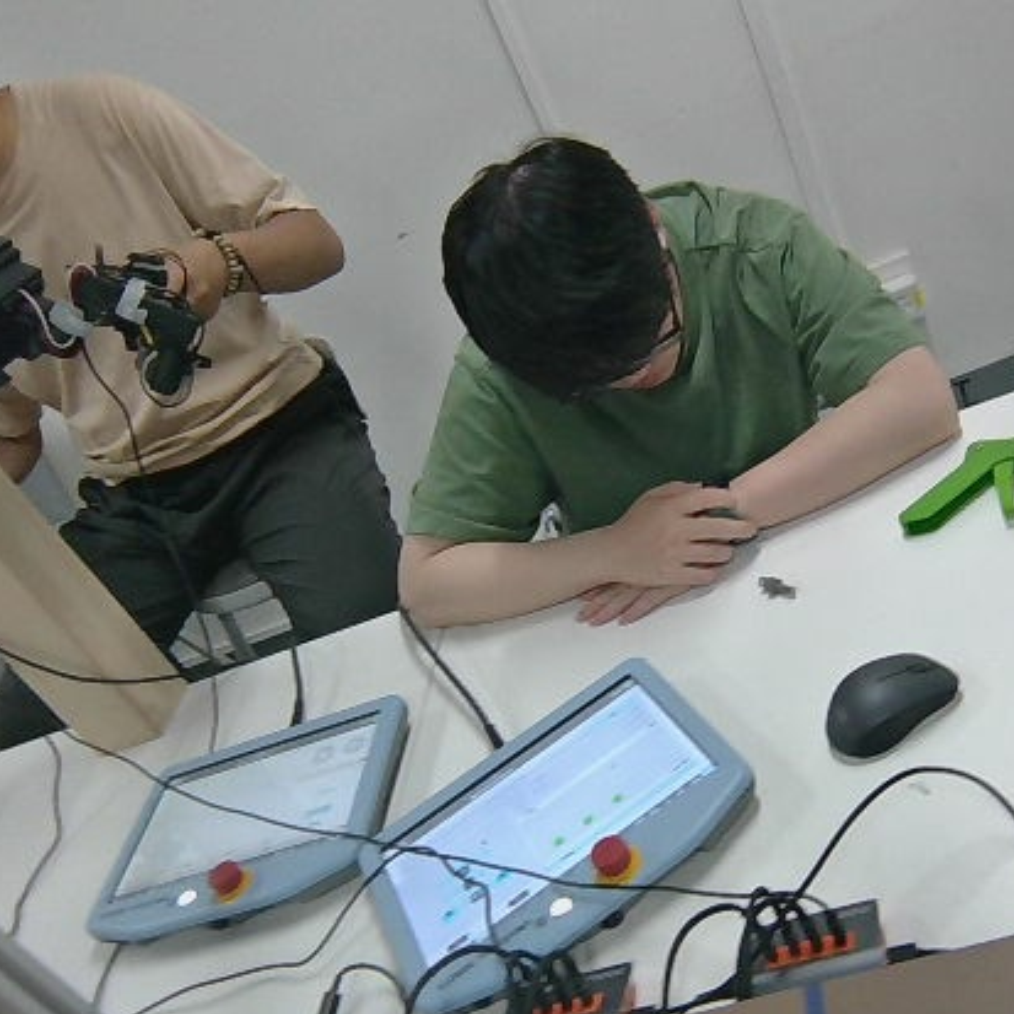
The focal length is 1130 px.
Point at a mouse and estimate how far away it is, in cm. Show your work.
Pixel: (892, 693)
Endpoints: (831, 741), (934, 661)
Span in the image = sqrt((934 - 831)^2 + (741 - 661)^2) = 130 px
True span ≈ 9.9 cm
Depth = focal length * true span / span in the image = 1130 * 9.9 / 130 = 86.1 cm
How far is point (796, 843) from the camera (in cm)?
81.4
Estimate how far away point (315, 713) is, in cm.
120.7
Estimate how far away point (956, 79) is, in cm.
212.3
